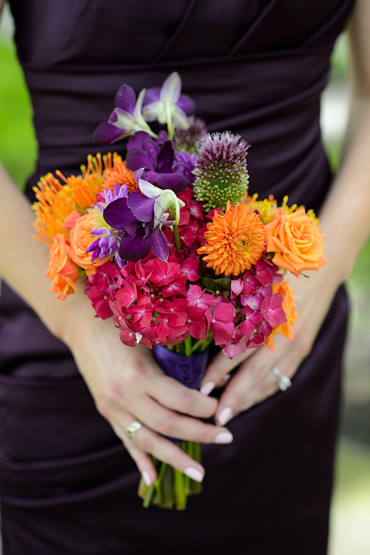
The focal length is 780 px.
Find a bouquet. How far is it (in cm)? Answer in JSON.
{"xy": [176, 245], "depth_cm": 60.5}
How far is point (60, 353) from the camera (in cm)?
86.4
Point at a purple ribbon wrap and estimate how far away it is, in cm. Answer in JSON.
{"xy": [181, 365], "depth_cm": 71.6}
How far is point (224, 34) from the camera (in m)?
0.79
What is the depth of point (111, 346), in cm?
72.6
